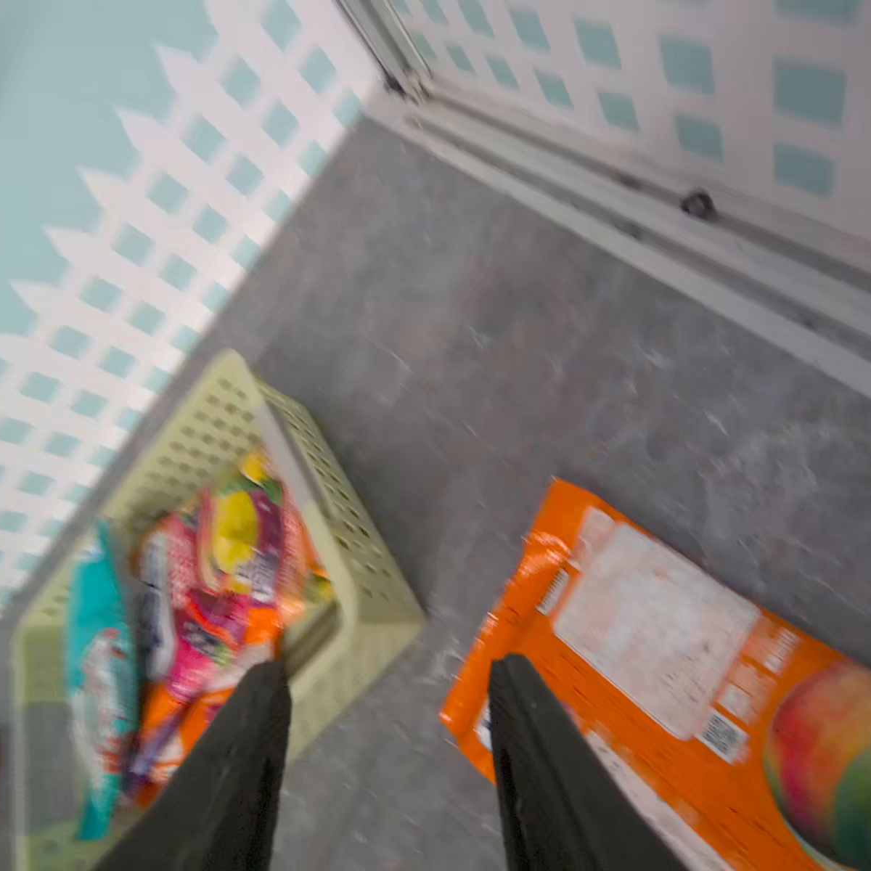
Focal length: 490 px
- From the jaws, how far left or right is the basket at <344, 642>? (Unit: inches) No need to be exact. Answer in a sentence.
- The TCP must translate sideways to align with the basket at <344, 642>, by 1 inch left.
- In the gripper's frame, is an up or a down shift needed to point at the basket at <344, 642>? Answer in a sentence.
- To aim directly at the basket at <344, 642>, the end effector must shift, in its own frame, down.
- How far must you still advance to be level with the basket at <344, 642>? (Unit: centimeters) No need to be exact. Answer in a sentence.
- The fingertips would draw level with the basket at <344, 642> after a forward move of 10 centimeters.
